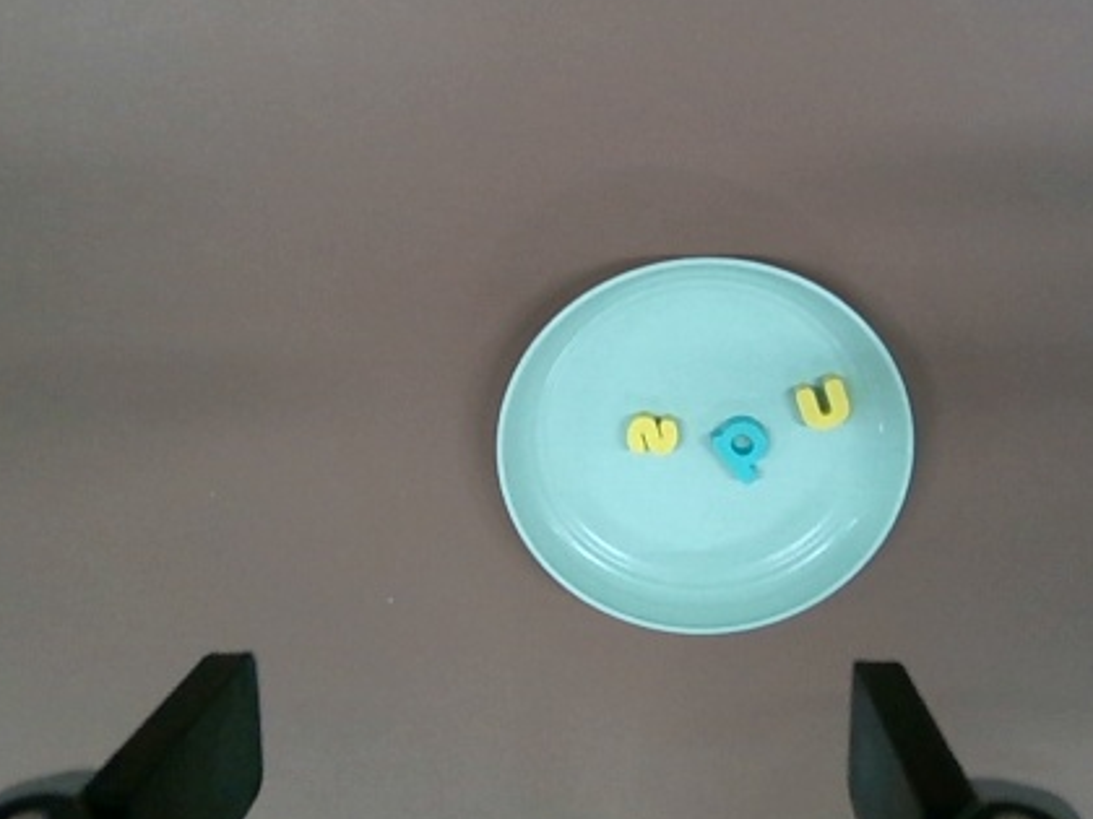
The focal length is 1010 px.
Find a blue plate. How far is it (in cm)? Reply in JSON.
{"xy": [724, 534], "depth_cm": 51.7}
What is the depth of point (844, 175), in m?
0.46
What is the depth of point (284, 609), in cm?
54.3
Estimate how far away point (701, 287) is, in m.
0.47
